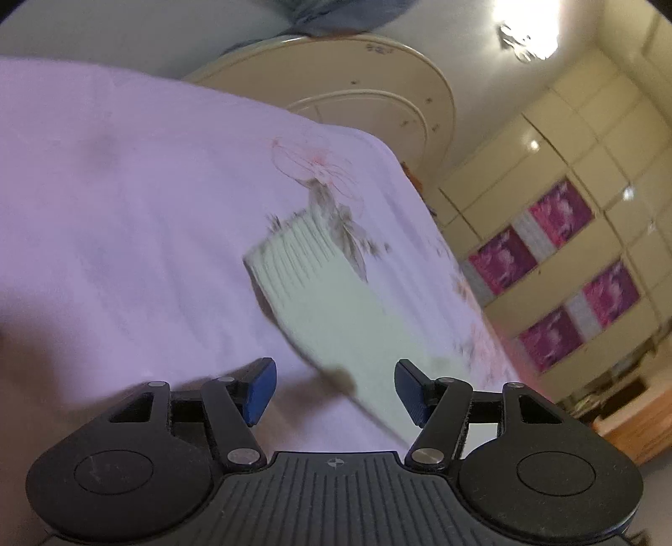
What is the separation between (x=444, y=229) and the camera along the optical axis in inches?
86.56

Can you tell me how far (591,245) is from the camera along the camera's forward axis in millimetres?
1647

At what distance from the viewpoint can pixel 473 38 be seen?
2.775 ft

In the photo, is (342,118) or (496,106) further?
(496,106)

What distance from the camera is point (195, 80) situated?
503 millimetres

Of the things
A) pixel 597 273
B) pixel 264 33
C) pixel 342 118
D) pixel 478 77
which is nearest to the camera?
pixel 264 33

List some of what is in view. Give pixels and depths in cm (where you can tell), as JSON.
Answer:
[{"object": "pale green garment", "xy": [331, 303]}, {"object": "cream rounded headboard", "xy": [357, 87], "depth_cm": 79.9}, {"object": "wooden floor", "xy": [630, 424]}, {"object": "lilac bedsheet", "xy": [125, 201]}]

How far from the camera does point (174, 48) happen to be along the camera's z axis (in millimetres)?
438

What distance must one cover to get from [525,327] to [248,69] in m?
2.26

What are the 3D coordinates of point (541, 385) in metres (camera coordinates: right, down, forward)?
(1.578, 0.713, 1.977)

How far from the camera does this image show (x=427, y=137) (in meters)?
1.31

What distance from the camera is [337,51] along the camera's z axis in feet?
2.08

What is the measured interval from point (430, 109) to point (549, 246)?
4.547 ft

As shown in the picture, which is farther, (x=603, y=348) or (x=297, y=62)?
(x=603, y=348)

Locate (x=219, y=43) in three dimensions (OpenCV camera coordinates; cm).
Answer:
(-24.5, -52.7, 48.0)

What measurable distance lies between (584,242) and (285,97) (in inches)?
82.68

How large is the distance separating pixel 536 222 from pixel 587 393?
139.8 centimetres

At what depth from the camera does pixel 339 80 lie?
73.7cm
